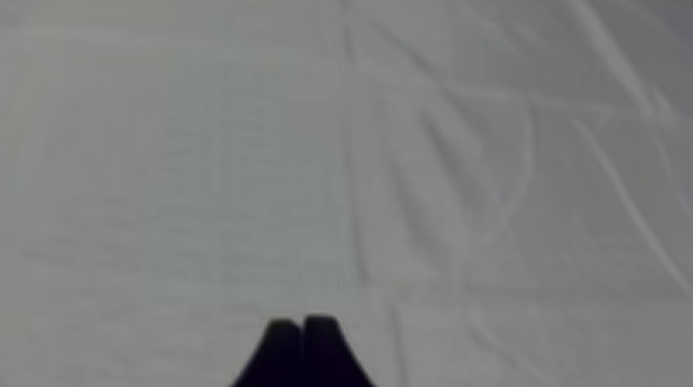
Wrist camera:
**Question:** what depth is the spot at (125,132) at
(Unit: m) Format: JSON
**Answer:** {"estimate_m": 0.352}

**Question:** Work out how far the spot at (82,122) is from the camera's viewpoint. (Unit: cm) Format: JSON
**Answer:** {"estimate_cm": 34.9}

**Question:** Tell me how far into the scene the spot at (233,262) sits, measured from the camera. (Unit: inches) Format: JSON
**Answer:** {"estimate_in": 12.4}

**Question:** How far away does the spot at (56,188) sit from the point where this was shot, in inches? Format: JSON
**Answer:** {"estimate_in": 12.4}

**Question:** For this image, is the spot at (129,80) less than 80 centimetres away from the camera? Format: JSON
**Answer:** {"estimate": true}

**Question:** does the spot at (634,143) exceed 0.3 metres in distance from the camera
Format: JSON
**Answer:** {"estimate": true}

